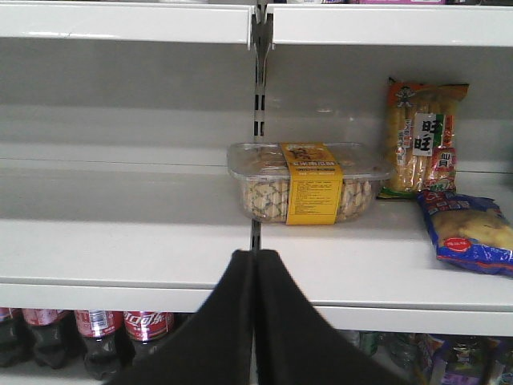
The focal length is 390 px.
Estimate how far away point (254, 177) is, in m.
0.543
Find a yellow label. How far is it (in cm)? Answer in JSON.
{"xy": [316, 172], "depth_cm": 54.8}
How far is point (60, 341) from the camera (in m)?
0.658
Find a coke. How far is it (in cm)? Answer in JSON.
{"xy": [109, 350], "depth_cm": 64.1}
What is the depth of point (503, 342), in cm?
55.8
